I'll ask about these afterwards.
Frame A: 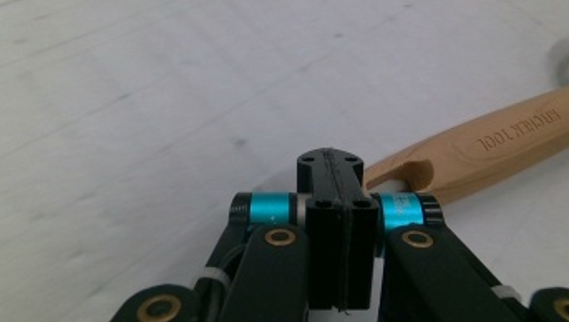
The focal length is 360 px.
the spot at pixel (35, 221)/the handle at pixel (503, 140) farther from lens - the handle at pixel (503, 140)
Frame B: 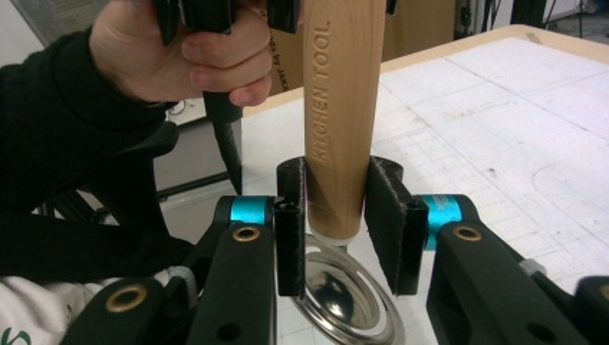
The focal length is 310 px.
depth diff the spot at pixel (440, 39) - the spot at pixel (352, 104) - 74.3in
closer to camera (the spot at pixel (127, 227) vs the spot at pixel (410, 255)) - the spot at pixel (410, 255)
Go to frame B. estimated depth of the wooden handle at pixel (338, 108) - 3.4in
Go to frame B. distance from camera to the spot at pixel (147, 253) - 17.1in
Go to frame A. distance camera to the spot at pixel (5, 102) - 4.3in
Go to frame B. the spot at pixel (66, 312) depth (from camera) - 11.3in
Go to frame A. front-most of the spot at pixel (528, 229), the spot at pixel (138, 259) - the spot at pixel (138, 259)
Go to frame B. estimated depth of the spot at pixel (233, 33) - 7.5in
